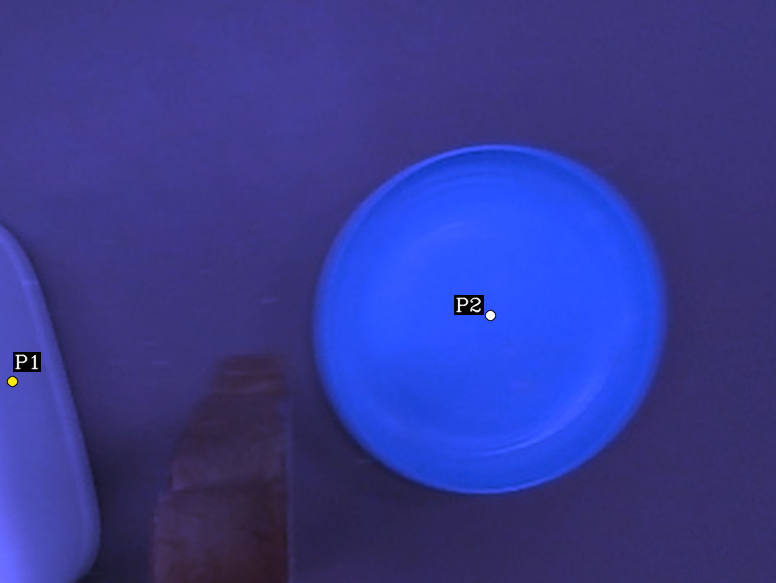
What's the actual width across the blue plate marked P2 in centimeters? ~20.5 centimetres
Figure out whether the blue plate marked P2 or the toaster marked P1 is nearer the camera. the toaster
